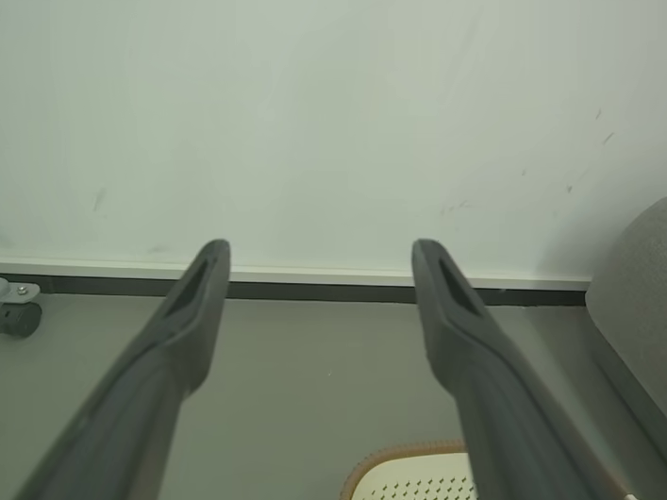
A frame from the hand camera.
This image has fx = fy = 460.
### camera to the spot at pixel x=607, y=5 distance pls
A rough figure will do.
0.61 m.

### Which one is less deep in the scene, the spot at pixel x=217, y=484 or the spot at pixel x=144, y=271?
The spot at pixel x=217, y=484.

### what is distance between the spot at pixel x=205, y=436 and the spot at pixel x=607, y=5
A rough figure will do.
0.79 m.

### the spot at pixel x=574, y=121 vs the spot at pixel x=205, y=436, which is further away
The spot at pixel x=574, y=121.

